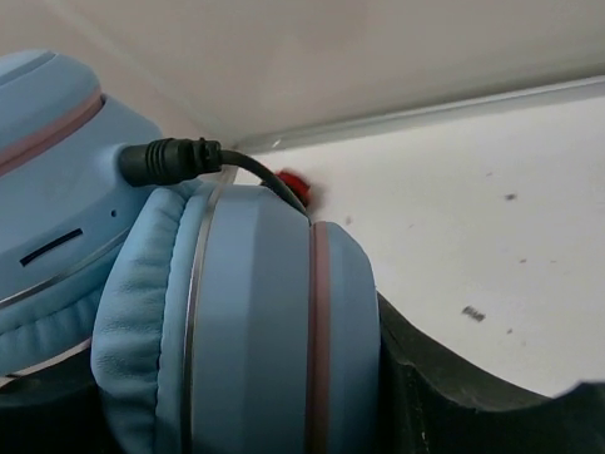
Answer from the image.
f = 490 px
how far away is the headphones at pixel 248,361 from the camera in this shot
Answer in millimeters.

82 millimeters.

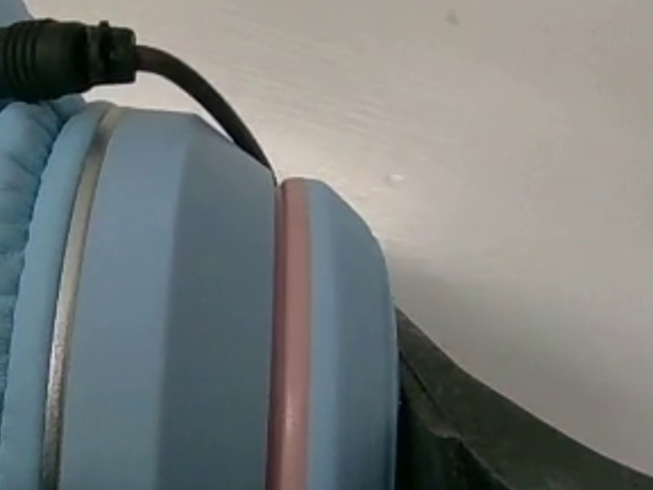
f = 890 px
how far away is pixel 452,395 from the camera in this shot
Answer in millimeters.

100 millimeters.

